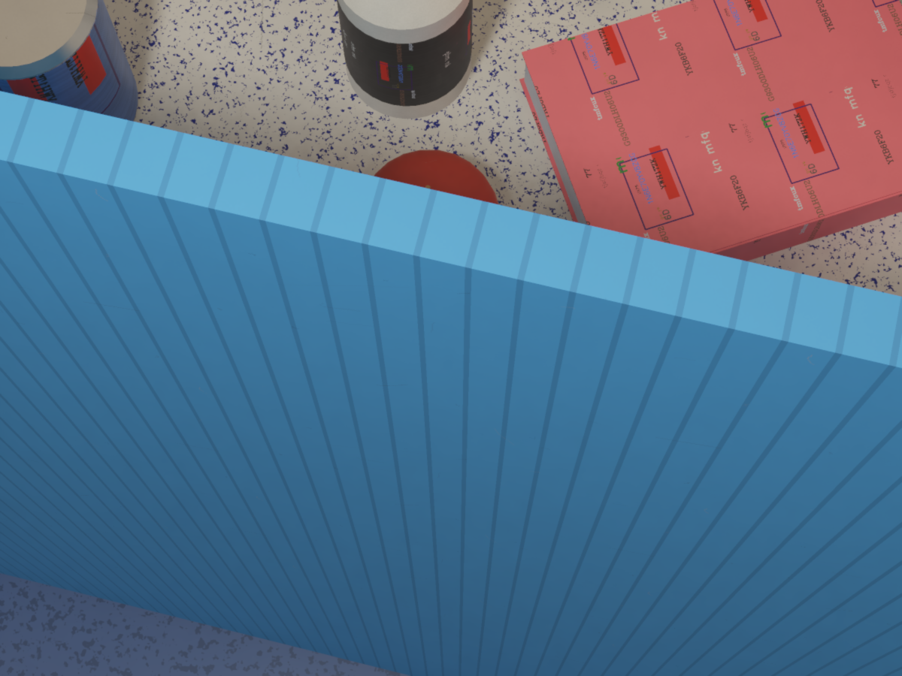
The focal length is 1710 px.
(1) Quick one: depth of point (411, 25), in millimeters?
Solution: Approximately 769 millimetres.
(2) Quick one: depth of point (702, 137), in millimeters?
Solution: Approximately 824 millimetres.
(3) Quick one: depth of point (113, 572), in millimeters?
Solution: Approximately 1332 millimetres.
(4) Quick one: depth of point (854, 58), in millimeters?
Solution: Approximately 836 millimetres.
